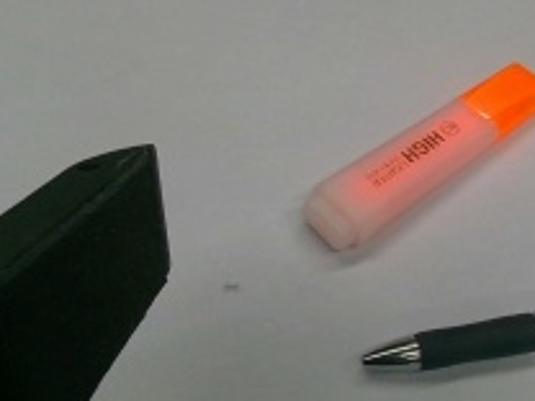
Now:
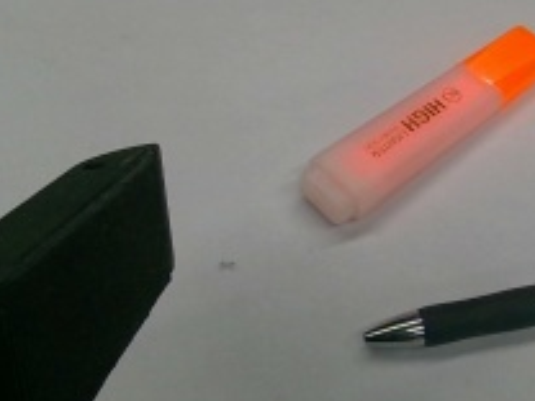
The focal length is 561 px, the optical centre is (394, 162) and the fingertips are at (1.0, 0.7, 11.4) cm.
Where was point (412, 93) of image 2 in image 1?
[413, 125]
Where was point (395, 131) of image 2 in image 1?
[396, 162]
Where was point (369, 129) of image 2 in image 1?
[370, 159]
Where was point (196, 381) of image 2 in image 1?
[197, 399]
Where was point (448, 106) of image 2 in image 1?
[446, 139]
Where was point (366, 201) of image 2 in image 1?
[366, 229]
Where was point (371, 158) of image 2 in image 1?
[372, 187]
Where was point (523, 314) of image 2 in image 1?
[515, 341]
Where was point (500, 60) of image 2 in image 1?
[496, 95]
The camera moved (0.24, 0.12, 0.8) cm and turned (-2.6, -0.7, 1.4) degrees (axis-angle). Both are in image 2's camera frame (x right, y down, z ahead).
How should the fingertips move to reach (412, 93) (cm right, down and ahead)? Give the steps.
Match in image 1: (413, 125)
Lens distortion: small
Corrected for the turn = (413, 125) rotated by (2.6, 0.7, -1.4) degrees = (419, 99)
Shift in x = 419 − 412 = 7 px, too small to triangulate
Depth ≈ 20.4 cm
Right of the camera = (x − centre x) × depth / focal length = (412 − 394) × 20.4 / 561 = 0.7 cm
Down from the camera = (y − centre y) × depth / focal length = (93 − 162) × 20.4 / 561 = -2.5 cm
From the fingertips = (right, down, depth) − fingertips = (0.7, -2.5, 20.4) − (1.0, 0.7, 11.4) = (-0.3, -3.2, 9.0) cm
Would closing now pinch that exact spot? no
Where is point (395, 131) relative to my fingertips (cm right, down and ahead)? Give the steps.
Match in image 1: (396, 162)
Lens distortion: small
Corrected for the turn = (396, 162) rotated by (2.6, 0.7, -1.4) degrees = (403, 136)
Shift in x = 403 − 395 = 8 px, too small to triangulate
Depth ≈ 18.6 cm
Right of the camera = (x − centre x) × depth / focal length = (395 − 394) × 18.6 / 561 = 0.0 cm
Down from the camera = (y − centre y) × depth / focal length = (131 − 162) × 18.6 / 561 = -1.0 cm
From the fingertips = (right, down, depth) − fingertips = (0.0, -1.0, 18.6) − (1.0, 0.7, 11.4) = (-1.0, -1.7, 7.2) cm
Would closing now pinch that exact spot? no
